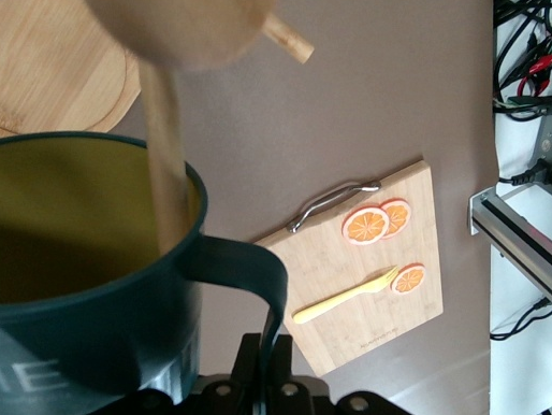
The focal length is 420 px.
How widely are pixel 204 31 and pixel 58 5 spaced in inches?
8.40

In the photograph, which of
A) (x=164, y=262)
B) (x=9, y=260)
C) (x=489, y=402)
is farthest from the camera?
(x=489, y=402)

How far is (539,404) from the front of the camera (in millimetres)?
1304

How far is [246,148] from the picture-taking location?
0.404m

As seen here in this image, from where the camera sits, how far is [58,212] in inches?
5.84

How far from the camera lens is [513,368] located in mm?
1014

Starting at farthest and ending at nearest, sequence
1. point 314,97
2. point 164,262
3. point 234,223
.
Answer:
1. point 234,223
2. point 314,97
3. point 164,262

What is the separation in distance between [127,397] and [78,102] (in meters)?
0.273

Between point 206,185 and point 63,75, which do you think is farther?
point 206,185

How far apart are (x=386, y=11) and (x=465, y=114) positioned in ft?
0.549

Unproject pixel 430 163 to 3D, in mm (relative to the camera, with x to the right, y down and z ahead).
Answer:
(184, -52, 490)

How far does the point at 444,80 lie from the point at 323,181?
16.3 cm

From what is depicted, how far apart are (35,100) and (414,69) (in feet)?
1.091

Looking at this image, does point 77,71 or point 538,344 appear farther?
point 538,344

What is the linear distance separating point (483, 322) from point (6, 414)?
33.79 inches

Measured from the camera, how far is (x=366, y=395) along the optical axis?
0.360 feet

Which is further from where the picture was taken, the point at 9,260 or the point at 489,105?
the point at 489,105

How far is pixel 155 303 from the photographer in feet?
0.340

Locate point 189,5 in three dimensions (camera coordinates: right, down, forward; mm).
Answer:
(-25, -59, 123)

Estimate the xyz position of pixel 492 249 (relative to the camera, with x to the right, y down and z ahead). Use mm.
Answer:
(350, 69, 657)

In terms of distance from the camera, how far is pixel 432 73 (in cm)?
41.8

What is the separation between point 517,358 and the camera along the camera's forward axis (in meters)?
0.981

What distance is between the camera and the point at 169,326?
0.112 meters
